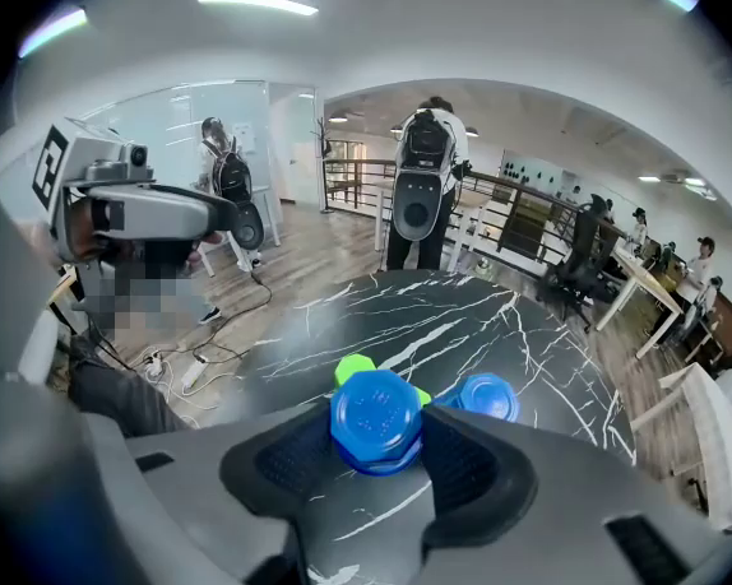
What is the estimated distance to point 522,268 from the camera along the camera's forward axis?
1933 mm

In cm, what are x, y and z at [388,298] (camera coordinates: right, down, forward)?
(5.0, 1.4, 43.4)

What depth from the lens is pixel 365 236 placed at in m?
2.605

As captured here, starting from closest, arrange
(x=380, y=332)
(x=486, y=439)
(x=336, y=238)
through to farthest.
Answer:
(x=486, y=439) → (x=380, y=332) → (x=336, y=238)

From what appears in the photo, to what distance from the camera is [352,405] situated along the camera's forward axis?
0.095 metres

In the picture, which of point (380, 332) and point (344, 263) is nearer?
point (380, 332)

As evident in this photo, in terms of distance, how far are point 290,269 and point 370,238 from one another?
1.132 m

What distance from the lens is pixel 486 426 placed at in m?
0.061

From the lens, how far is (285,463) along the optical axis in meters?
0.062

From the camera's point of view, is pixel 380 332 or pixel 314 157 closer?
pixel 380 332

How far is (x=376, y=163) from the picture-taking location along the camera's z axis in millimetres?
2800

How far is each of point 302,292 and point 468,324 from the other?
4.875ft

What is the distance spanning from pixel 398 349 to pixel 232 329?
4.783 feet

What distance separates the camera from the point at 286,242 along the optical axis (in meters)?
2.457

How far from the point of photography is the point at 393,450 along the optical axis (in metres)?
0.081

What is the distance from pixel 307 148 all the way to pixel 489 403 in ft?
13.333

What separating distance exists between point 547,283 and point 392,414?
8.182 ft

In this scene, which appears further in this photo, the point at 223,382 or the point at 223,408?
the point at 223,382

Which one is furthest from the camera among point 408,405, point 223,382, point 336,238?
point 336,238

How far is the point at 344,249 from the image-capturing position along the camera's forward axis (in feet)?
7.499

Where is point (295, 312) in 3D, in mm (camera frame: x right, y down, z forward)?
(-151, 42, 398)

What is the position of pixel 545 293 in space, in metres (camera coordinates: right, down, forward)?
(1.951, -0.025, 1.622)

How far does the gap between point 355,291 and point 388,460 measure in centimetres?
38.8
